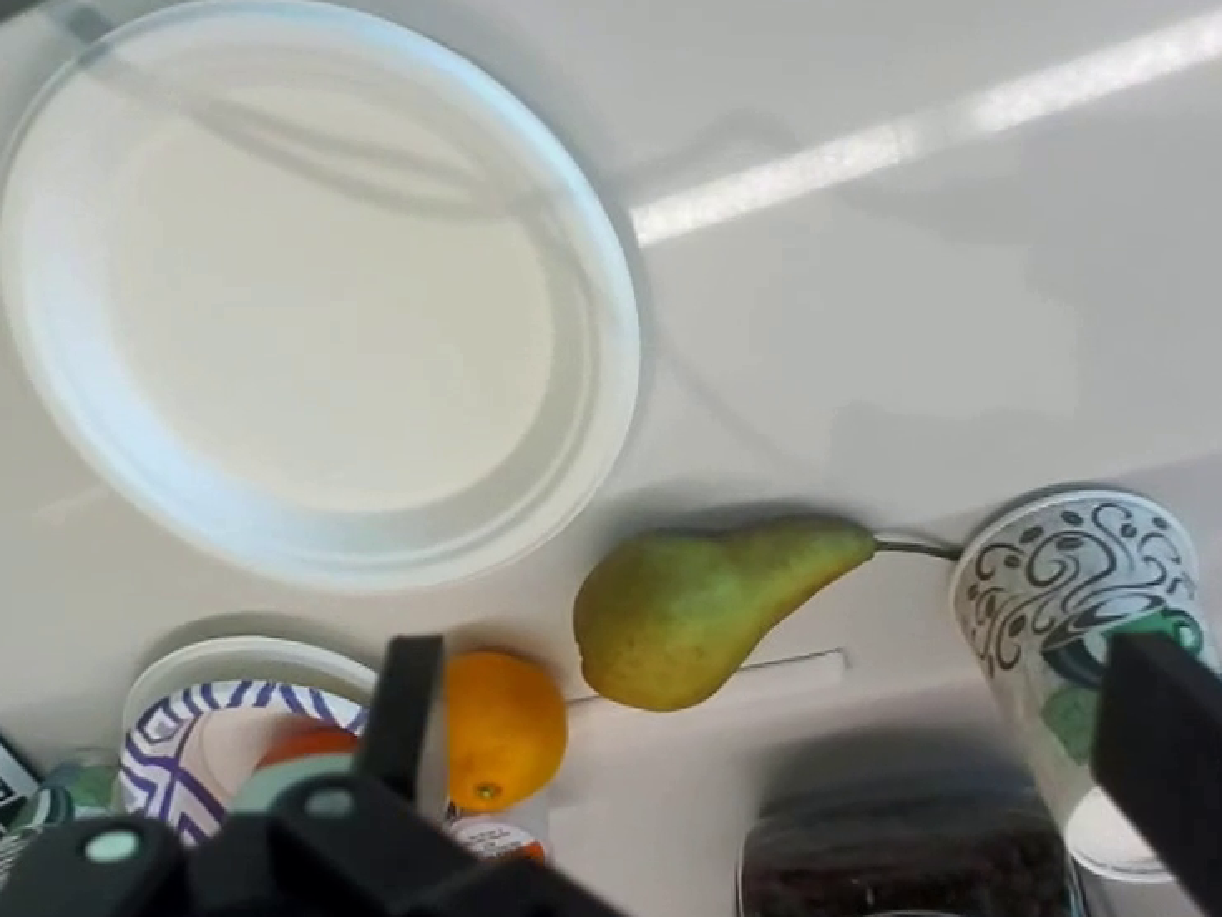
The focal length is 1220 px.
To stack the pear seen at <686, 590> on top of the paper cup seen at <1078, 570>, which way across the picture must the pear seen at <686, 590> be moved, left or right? right
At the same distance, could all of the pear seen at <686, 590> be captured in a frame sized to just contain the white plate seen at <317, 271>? yes
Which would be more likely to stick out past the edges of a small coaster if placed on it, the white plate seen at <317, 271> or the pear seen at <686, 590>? the white plate
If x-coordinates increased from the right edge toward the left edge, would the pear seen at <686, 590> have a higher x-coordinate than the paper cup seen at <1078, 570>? yes
